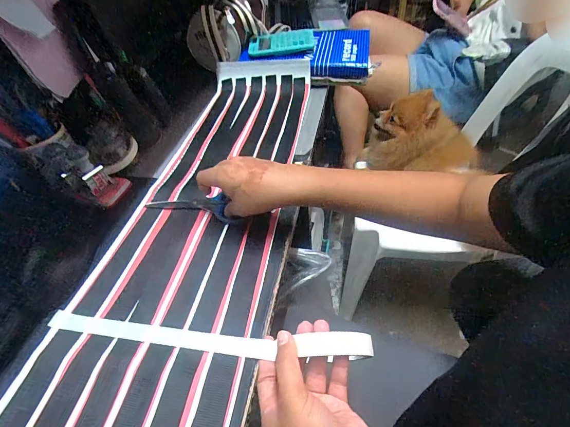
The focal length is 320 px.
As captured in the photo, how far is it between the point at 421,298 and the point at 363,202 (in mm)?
525

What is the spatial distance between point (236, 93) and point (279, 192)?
1.530ft

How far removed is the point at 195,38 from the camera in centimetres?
67.9

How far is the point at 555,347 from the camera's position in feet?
0.958

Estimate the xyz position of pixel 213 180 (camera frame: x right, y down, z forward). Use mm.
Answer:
(-87, -40, 382)

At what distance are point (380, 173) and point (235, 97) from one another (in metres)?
0.480

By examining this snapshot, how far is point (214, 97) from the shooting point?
0.735m

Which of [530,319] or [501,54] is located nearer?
[530,319]

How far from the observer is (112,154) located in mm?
513

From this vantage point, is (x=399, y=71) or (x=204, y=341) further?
(x=399, y=71)

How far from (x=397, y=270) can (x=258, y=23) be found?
662 mm

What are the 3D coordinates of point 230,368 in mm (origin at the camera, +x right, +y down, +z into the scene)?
(-53, 148, 302)

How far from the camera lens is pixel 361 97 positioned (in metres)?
1.116

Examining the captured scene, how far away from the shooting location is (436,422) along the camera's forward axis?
0.306m

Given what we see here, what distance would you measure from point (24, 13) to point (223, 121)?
0.388 meters

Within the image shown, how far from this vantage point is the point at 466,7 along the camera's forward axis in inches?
46.97

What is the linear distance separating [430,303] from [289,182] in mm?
595

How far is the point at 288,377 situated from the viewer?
0.811 ft

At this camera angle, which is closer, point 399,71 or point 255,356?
point 255,356

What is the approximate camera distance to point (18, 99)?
1.411ft

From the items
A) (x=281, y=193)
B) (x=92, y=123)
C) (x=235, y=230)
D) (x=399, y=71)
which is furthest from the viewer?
(x=399, y=71)

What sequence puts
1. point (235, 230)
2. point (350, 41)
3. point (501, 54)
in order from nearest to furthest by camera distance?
point (235, 230) < point (350, 41) < point (501, 54)

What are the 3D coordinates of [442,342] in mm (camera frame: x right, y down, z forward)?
(383, 315, 770)
